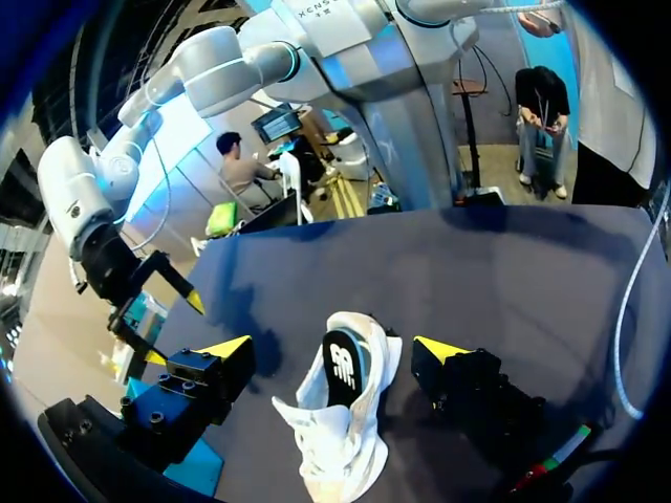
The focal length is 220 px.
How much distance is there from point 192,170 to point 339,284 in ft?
6.684

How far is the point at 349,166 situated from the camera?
203.7 cm

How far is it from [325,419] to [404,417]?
155 millimetres

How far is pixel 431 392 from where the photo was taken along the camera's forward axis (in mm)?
74

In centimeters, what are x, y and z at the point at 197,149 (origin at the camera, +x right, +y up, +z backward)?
(-114.2, 90.3, -144.7)

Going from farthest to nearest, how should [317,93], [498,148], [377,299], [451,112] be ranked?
[498,148], [451,112], [317,93], [377,299]

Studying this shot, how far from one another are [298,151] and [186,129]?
130.7 cm

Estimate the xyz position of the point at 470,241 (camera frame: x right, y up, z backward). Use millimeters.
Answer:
(251, 28, -352)

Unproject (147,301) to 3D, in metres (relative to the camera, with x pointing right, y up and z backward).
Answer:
(-1.321, -0.316, -1.137)

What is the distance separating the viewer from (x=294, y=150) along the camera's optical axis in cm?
221.9

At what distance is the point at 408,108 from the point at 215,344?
0.838 meters

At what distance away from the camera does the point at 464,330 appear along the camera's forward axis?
0.887ft

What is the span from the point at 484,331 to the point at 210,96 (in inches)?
22.66

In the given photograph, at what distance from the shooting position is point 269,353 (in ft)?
1.326

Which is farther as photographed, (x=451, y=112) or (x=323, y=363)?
(x=451, y=112)

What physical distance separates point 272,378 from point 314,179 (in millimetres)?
2514

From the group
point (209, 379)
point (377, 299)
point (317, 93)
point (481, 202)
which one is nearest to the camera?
point (209, 379)

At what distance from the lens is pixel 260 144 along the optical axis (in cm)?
235.6

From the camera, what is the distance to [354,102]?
1.819ft

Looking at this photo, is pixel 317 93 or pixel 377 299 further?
pixel 317 93

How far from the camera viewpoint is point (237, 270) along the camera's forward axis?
0.654 m

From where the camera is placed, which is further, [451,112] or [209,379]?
[451,112]

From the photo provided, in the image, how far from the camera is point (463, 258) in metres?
0.341
